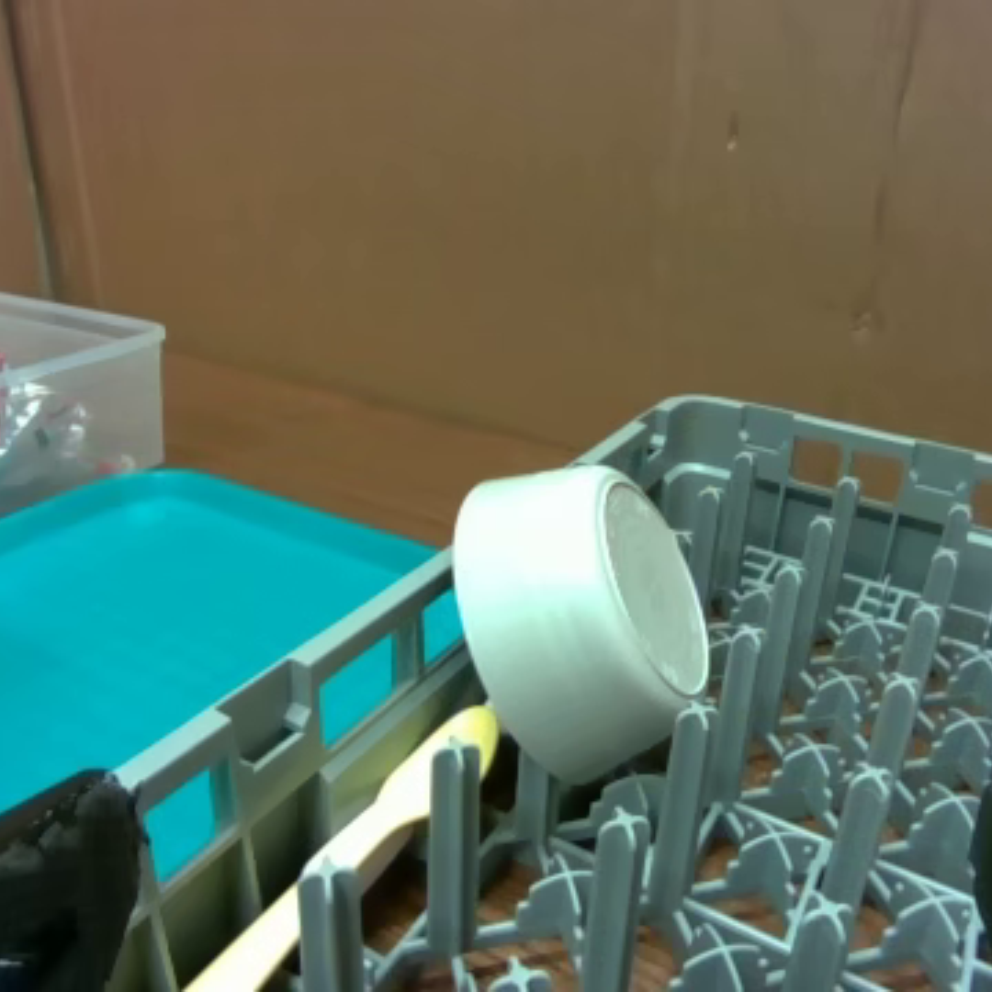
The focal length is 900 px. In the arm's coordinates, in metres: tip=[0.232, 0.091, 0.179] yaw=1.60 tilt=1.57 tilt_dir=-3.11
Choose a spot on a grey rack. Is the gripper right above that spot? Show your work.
Grey rack: at (927, 635)
Spot straight below the gripper: below the image
Error right in the image ≈ 0.174 m
Error up in the image ≈ 0.263 m
Image right, in the arm's axes = (cos(yaw), sin(yaw)) = (cos(1.60), sin(1.60)) = (-0.029, 1.000)
Image up, in the arm's axes = (-sin(yaw), cos(yaw)) = (-1.000, -0.029)
Move = error right · image right + error up · image up = 0.174 · (-0.029, 1.000) + 0.263 · (-1.000, -0.029) = (-0.268, 0.166) m
Target = tip + move = (0.232, 0.091) + (-0.268, 0.166) = (-0.036, 0.257) m
Distance to move = √((-0.268)² + 0.166²) = 0.315 m
Lined up (within 0.02 m)? 0.315 ≥ 0.02, so no
